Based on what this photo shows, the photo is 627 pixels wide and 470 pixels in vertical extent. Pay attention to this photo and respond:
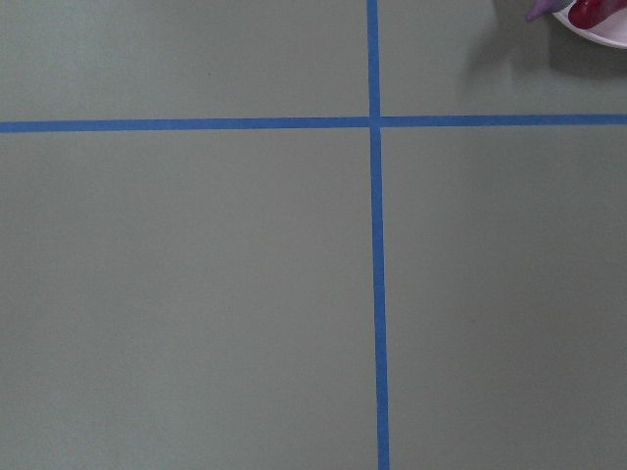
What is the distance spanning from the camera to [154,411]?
0.410 metres

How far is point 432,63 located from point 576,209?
7.50 inches

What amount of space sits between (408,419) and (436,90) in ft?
0.997

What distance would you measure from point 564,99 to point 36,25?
50.1cm

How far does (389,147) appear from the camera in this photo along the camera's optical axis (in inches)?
16.62

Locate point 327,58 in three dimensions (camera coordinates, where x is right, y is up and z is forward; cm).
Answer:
(1.3, 16.7, 42.5)

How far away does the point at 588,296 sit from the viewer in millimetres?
417

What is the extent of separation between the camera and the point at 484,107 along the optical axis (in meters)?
0.424

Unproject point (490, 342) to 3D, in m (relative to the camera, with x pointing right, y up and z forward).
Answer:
(0.161, -0.096, 0.415)

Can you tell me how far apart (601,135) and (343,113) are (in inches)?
9.53

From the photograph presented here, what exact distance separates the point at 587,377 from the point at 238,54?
43.8cm

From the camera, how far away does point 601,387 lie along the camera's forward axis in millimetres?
413

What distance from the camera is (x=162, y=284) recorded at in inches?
16.32

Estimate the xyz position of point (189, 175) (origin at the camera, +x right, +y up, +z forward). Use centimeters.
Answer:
(-11.4, 5.7, 41.9)

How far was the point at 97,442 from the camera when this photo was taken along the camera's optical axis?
408 millimetres

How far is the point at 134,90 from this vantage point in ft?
1.387

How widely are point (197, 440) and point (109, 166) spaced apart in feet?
0.858

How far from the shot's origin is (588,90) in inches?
16.77
